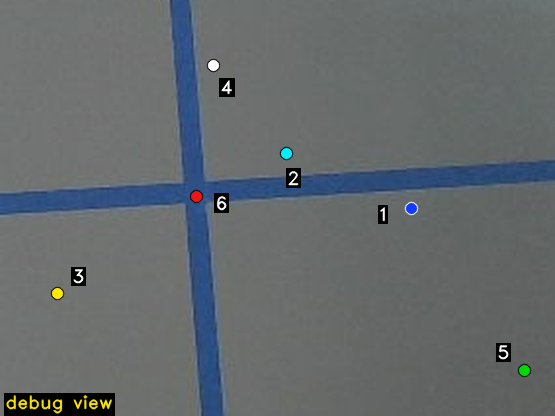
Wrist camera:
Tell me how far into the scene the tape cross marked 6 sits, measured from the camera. Somewhere near 16.5 in.
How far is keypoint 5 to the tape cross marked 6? They're about 6.6 in apart.
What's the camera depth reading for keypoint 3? Maybe 15.8 in.
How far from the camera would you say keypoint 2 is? I'd say 16.9 in.
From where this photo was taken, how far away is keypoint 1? Close to 17.0 in.
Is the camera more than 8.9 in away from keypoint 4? Yes.
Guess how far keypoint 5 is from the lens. 16.8 in from the camera.
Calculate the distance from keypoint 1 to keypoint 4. Estimated: 4.5 in.
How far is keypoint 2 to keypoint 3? approx 4.9 in
